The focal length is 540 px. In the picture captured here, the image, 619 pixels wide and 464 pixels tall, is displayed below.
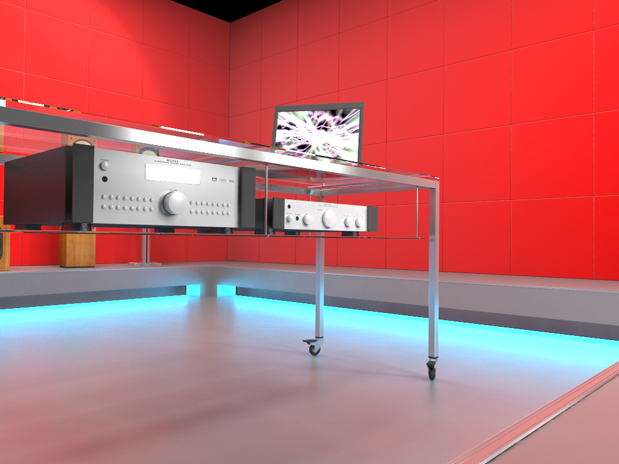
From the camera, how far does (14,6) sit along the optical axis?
4104mm

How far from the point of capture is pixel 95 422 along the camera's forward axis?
4.48 feet

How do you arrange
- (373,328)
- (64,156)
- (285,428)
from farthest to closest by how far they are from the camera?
1. (373,328)
2. (285,428)
3. (64,156)

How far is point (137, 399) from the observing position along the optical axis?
5.13 feet

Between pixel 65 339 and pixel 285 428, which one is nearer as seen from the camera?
pixel 285 428

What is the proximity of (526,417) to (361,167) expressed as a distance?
3.38ft

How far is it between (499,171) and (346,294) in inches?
52.3

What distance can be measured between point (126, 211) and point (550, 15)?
10.8 feet

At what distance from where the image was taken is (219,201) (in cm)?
121

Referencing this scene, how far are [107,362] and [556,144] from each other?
2.87 m

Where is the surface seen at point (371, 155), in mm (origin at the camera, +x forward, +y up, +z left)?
(4341, 619, -502)

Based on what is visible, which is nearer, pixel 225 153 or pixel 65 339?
pixel 225 153

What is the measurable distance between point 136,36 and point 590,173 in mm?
3901

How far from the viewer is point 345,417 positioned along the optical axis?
1.42 metres

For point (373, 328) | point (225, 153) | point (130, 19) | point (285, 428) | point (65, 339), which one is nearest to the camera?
point (225, 153)

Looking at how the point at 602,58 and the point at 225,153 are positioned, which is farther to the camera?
the point at 602,58

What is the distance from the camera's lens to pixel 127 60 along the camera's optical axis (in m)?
4.78

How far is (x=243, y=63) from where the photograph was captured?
5466 mm

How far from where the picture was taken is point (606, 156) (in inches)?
125

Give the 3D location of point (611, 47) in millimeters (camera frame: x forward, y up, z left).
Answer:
(3159, 1088, -1779)

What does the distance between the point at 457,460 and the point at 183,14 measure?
17.8 feet

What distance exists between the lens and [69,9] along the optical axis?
4415 millimetres

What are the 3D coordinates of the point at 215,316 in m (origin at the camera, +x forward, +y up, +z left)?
(3.25, -0.51, 0.57)
